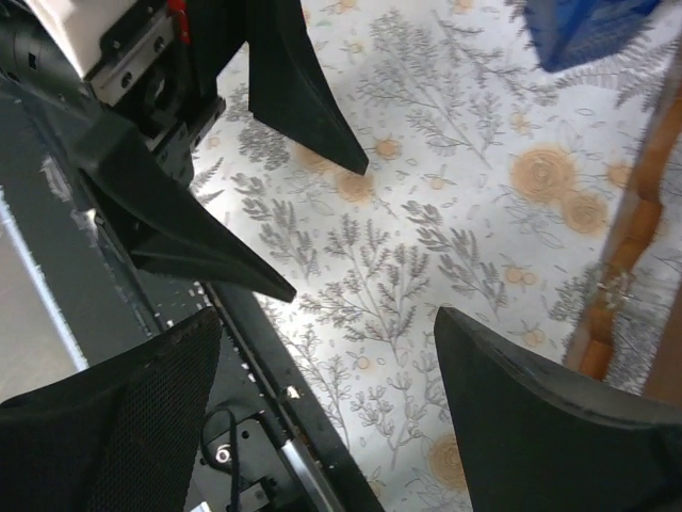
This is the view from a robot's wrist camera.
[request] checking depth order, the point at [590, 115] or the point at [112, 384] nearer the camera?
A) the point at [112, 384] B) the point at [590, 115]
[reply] A
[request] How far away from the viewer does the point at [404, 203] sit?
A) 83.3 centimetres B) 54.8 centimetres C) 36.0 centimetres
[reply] C
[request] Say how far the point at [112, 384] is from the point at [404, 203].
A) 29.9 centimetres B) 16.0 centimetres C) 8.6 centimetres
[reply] A
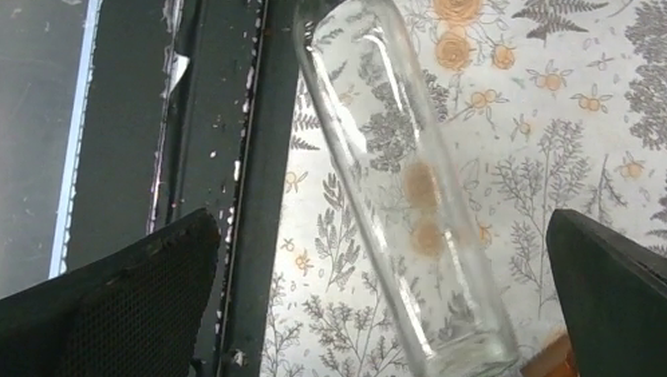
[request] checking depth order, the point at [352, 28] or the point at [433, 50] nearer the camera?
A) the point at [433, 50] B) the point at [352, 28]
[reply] B
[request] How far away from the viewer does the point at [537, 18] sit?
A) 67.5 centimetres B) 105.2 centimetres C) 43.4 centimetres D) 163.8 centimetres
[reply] C
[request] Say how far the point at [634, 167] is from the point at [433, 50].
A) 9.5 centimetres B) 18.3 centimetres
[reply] B
